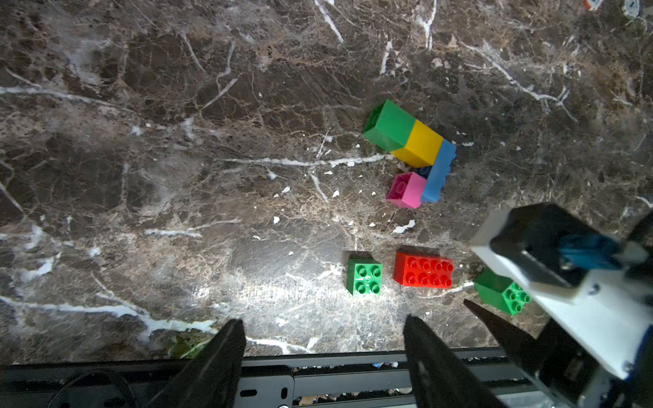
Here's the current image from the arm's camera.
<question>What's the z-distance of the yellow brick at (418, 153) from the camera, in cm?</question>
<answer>Roughly 23.9cm.</answer>
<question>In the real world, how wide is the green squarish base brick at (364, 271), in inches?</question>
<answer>1.4in, roughly.</answer>
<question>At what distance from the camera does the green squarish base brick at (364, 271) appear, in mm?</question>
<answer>Close to 237mm.</answer>
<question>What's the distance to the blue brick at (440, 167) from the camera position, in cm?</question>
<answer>The blue brick at (440, 167) sits about 24.5cm away.</answer>
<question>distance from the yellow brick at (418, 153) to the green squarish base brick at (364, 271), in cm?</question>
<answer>Close to 12.8cm.</answer>
